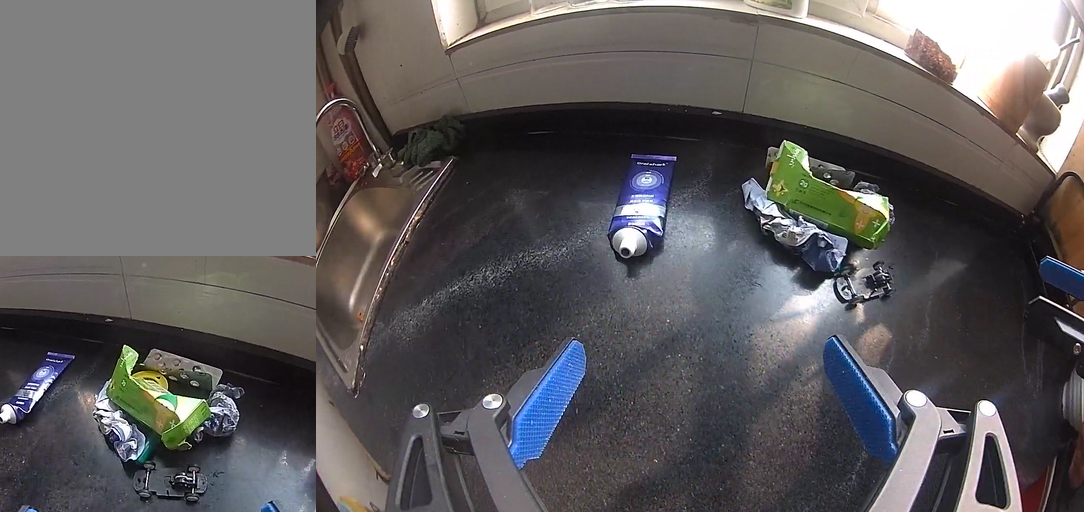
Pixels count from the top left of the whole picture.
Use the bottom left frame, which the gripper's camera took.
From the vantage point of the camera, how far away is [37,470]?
0.313 meters

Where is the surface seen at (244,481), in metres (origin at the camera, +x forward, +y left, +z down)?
(0.282, -0.091, 0.100)

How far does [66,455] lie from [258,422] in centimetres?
23.1

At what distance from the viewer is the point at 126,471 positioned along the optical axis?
0.303 metres

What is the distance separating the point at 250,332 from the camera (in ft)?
1.167

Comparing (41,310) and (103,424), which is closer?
(103,424)

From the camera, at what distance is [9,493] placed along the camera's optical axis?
0.293 m

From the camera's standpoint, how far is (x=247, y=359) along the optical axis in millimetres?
366

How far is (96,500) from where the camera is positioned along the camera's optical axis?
28.3cm

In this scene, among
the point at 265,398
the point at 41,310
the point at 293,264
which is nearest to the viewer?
the point at 293,264

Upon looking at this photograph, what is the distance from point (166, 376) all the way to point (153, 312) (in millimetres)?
94

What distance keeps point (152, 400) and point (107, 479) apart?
9.9 cm

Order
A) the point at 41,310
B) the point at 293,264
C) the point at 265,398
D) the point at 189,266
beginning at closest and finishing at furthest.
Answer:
1. the point at 293,264
2. the point at 189,266
3. the point at 265,398
4. the point at 41,310

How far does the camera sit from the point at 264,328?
0.341 m

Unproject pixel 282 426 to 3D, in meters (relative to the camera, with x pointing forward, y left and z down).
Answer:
(0.323, -0.148, 0.047)

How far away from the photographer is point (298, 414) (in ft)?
1.095

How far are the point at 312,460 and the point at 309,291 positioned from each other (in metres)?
0.188

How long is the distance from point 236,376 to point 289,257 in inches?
6.95

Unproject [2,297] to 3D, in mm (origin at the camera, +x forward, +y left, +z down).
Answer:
(506, 305, -183)

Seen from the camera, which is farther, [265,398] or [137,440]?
[265,398]

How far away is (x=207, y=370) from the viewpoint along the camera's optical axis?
389 millimetres

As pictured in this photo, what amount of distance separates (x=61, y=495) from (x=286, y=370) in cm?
31.0
